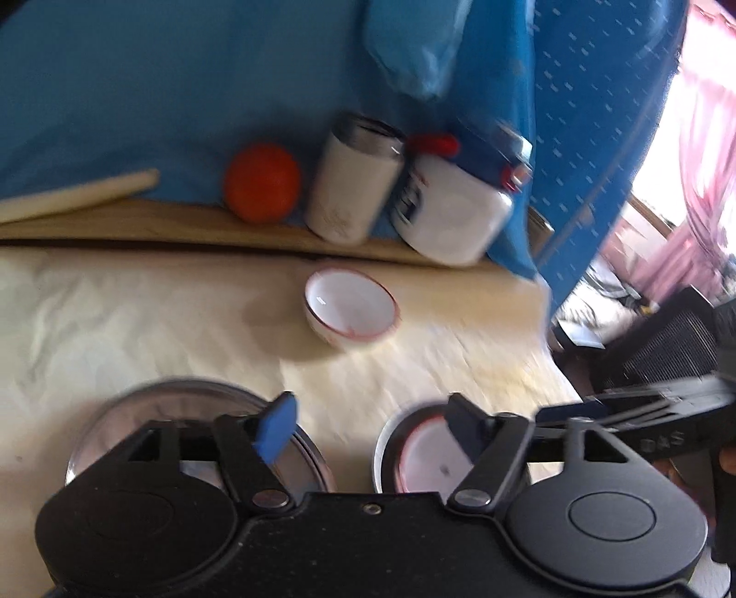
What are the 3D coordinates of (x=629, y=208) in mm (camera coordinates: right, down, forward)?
(1990, -826, 1989)

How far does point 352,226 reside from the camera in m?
0.302

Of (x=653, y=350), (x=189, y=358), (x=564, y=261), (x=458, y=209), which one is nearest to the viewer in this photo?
(x=189, y=358)

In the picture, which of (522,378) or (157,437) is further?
(522,378)

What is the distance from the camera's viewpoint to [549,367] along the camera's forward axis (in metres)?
0.409

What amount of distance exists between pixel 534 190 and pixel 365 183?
34.0 centimetres

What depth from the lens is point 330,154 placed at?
0.867ft

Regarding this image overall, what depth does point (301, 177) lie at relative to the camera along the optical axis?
0.298 m

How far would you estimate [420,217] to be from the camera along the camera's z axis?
1.066 ft

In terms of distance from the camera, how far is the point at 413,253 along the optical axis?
352mm

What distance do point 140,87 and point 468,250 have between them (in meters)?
0.356

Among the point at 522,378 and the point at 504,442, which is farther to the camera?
the point at 522,378

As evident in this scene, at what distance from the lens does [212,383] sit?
0.206 m

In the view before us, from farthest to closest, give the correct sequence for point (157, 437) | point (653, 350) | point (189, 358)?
point (653, 350)
point (189, 358)
point (157, 437)

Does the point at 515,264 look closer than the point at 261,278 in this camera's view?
No

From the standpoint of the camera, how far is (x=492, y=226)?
32.1 centimetres

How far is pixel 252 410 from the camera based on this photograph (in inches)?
8.13

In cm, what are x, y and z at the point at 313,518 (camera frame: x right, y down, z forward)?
(-1.0, 3.7, 5.4)

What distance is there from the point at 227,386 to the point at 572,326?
821mm

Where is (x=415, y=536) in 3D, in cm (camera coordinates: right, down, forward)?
(0.8, 3.7, 4.9)

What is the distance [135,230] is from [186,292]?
0.076 m

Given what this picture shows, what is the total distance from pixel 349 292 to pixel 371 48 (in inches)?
8.85

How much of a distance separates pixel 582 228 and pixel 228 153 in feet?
1.734
